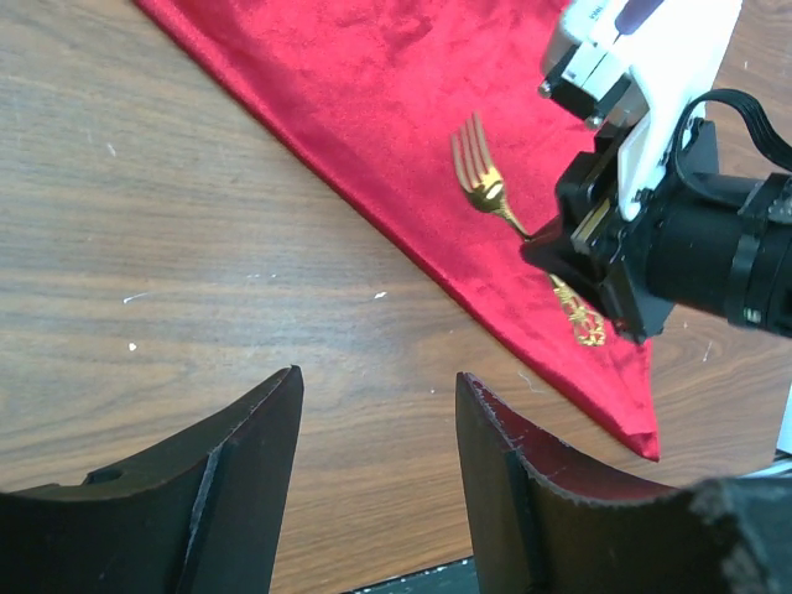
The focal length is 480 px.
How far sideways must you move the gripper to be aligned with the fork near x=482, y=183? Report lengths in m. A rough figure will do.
I'd say 0.05 m to the right.
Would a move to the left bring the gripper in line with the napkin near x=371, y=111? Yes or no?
Yes.
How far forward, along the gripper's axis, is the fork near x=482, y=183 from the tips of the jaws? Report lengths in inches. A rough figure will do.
6 in more.
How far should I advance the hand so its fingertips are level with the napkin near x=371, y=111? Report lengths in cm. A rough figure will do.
Something like 21 cm.
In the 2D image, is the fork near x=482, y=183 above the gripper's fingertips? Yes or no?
Yes.
